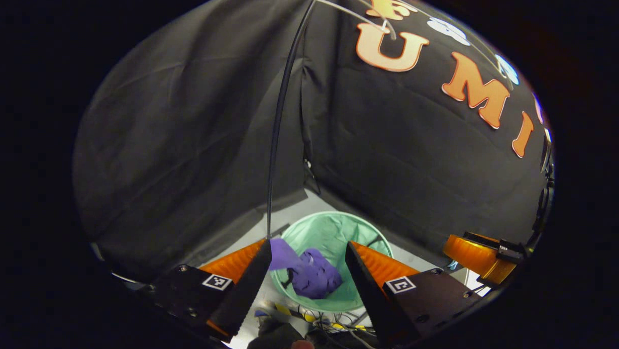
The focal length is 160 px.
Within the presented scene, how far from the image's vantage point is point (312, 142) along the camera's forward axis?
3.010 ft

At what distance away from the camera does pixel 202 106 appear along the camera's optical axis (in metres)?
0.377

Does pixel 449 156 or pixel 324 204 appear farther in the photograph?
pixel 324 204

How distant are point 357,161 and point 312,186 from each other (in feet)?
1.175

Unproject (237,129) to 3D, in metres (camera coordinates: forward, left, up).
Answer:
(0.565, 0.281, 0.198)

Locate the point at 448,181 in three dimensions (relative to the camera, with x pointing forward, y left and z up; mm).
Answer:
(584, -695, -39)

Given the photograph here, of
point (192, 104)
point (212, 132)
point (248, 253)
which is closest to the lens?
point (248, 253)

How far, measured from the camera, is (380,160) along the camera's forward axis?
2.481 feet

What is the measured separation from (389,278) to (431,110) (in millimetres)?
772

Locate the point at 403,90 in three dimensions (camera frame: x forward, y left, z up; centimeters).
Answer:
(54.3, -42.2, 43.3)

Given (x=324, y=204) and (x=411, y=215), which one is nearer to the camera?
(x=411, y=215)

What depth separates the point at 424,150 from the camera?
23.93 inches

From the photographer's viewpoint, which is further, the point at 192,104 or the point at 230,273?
the point at 192,104

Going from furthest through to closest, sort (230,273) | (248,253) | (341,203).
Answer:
(341,203) → (248,253) → (230,273)

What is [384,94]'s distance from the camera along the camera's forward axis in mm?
603

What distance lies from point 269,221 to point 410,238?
0.878 metres

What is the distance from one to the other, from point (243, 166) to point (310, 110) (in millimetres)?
477

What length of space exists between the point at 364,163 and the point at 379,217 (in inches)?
15.80

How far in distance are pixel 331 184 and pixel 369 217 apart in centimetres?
34.0

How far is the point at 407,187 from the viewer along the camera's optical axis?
0.726 m

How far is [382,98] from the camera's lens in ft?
2.022

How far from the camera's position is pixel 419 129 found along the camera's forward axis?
22.96 inches

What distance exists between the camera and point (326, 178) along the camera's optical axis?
3.245 feet
